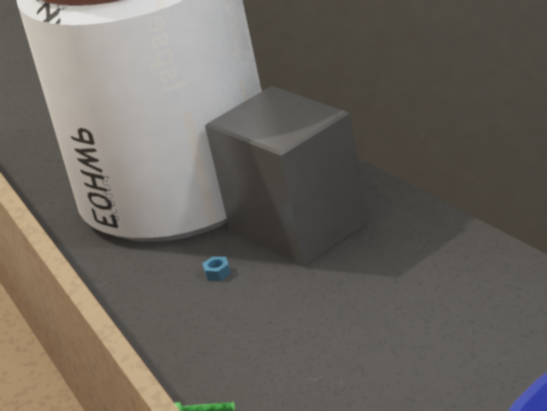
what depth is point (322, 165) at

0.583 m

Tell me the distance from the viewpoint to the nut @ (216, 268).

0.595 m

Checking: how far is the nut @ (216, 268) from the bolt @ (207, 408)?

0.084 m

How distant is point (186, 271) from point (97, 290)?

0.037 m

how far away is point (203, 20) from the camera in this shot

0.585 m

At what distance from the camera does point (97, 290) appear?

0.607 m

